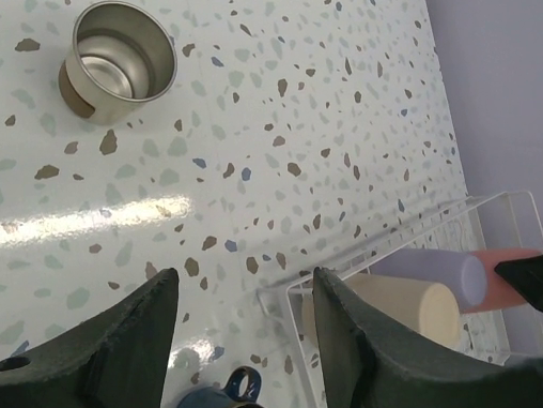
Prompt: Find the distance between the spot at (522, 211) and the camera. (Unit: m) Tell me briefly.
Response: The depth of the spot at (522, 211) is 0.716 meters.

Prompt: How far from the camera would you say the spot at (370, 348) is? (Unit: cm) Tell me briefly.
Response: Relative to the camera, the spot at (370, 348) sits at a depth of 7.8 centimeters.

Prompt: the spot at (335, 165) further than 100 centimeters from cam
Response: No

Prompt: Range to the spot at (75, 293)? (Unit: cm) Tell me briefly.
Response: In this image, the depth of the spot at (75, 293) is roughly 33.9 centimeters.

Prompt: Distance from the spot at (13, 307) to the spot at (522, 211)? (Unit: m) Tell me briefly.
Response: The spot at (522, 211) and the spot at (13, 307) sit about 0.751 meters from each other.

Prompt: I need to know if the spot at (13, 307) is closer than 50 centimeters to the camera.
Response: Yes

